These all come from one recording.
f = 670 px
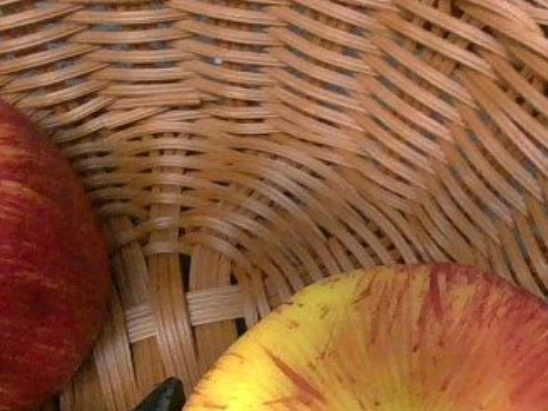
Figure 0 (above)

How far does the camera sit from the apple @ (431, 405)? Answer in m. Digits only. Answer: 0.075
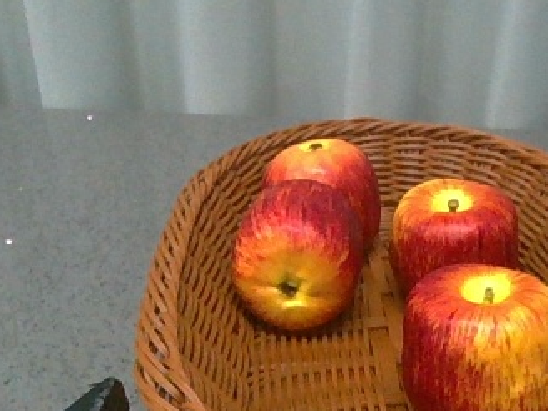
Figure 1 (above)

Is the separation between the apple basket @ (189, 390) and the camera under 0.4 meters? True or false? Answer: true
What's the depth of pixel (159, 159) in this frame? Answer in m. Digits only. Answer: 0.584
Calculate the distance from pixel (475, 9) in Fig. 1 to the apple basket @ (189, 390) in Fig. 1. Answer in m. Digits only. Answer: 0.537
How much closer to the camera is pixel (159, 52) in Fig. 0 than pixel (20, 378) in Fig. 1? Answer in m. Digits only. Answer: 0.158
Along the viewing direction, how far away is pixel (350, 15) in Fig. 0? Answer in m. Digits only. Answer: 0.155
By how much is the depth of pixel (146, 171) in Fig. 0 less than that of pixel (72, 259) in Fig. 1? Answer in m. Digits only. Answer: 0.253
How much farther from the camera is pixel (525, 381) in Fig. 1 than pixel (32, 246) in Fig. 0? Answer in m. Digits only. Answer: 0.112
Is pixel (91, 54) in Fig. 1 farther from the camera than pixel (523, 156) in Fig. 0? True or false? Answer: true
